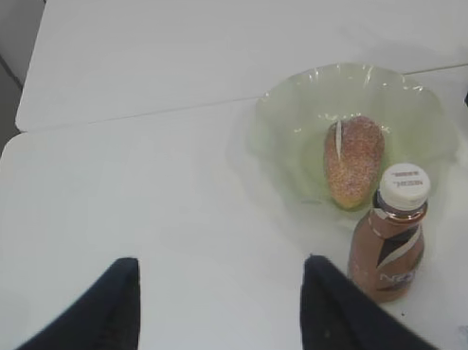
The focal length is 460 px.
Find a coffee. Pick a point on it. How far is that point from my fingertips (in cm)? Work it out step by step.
Where the fingertips would meet: at (219, 290), depth ≈ 12.0 cm
Coffee: at (390, 234), depth ≈ 35.5 cm
Ahead = object depth − fingertip depth = 35.5 − 12.0 = 23.5 cm
Right of the fingertips ≈ 13.4 cm
Down from the fingertips ≈ 1.9 cm
Distance = √(ahead² + right² + down²) = √(23.5² + 13.4² + 1.9²) = 27.1 cm
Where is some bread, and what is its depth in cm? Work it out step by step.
Location: (352, 159)
Edge pixels: (353, 116), (353, 209)
Size in pixels = 209 − 116 = 93 px
Actual size ≈ 10.3 cm
Depth = focal length × actual size ÷ size in pixels = 460 × 10.3 ÷ 93 = 50.9 cm
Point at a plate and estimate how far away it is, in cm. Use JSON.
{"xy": [286, 111], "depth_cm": 56.7}
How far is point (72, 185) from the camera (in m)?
0.59
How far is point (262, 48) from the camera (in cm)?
69.8
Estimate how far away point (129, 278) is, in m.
0.10
